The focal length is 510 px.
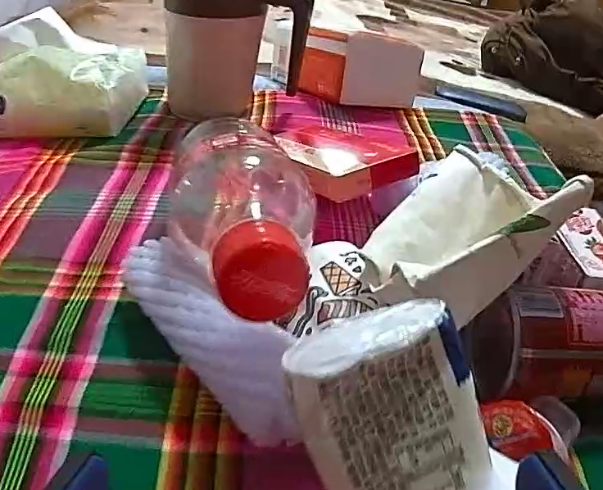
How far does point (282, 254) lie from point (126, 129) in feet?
0.912

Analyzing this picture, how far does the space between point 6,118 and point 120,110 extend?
3.67 inches

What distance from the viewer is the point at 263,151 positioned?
20.5 centimetres

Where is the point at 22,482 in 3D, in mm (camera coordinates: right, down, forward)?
(-100, 80, 144)

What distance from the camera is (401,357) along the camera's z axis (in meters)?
0.117

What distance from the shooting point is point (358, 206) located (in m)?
0.308

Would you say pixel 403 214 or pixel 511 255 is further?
pixel 403 214

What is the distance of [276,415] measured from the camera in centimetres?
15.8

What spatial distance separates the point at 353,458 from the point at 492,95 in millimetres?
832

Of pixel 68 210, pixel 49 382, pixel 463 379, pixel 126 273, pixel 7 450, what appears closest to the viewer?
pixel 463 379

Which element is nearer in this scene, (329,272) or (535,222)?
(535,222)

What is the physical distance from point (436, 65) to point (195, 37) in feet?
2.229

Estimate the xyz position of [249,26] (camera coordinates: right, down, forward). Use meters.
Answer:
(-0.040, -0.169, 0.361)

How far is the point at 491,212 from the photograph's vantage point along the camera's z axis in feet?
0.644

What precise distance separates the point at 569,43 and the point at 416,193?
0.870 meters

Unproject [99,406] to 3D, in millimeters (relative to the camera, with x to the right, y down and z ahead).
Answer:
(-78, 60, 176)

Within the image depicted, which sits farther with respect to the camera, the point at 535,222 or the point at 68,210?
the point at 68,210

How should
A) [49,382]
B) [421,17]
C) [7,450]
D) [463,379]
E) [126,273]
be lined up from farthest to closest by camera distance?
1. [421,17]
2. [126,273]
3. [49,382]
4. [7,450]
5. [463,379]

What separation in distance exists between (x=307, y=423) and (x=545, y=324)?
10.9 cm

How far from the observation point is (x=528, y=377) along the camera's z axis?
0.172 m

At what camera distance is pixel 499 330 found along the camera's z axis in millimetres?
179

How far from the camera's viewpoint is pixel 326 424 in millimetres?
116

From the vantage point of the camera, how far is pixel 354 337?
0.120 meters
